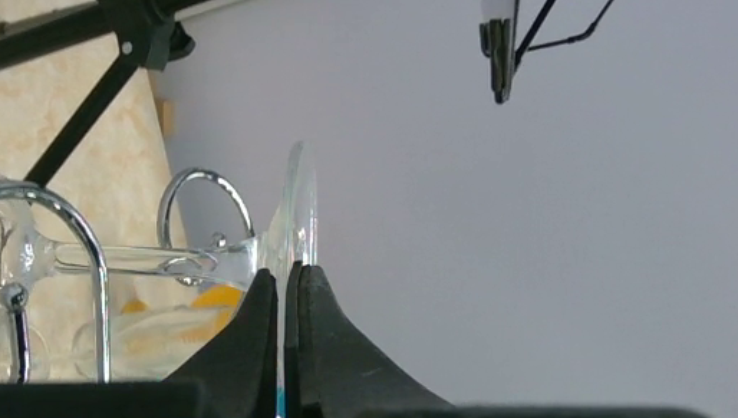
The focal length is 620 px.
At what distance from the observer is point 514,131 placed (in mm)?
814

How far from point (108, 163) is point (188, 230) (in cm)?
24.8

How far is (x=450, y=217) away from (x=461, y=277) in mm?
83

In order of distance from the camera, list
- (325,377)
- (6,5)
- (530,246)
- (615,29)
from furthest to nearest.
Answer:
(530,246), (615,29), (6,5), (325,377)

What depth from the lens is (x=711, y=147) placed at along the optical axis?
767 millimetres

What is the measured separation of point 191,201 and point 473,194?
41.3 cm

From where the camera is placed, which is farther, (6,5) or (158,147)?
(158,147)

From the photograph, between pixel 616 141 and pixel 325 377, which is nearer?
pixel 325 377

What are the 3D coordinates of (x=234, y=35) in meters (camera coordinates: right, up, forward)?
(-0.193, 0.249, 0.868)

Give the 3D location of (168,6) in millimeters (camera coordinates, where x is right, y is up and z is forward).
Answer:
(-110, 111, 327)

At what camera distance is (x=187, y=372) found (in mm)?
83

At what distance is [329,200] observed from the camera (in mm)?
880

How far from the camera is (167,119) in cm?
88.5

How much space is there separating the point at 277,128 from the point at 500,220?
329mm

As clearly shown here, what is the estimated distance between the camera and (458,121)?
0.83 m

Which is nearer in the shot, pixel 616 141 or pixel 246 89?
pixel 616 141

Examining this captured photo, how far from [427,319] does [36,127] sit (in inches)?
21.83

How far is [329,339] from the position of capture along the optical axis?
9.8cm

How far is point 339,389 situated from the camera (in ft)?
0.26

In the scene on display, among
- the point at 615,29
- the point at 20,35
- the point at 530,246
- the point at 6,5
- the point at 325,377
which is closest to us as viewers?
the point at 325,377

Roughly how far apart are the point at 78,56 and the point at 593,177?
2.084ft

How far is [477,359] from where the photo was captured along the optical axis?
868mm

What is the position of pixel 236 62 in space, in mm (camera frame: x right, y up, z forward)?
(-192, 211, 874)
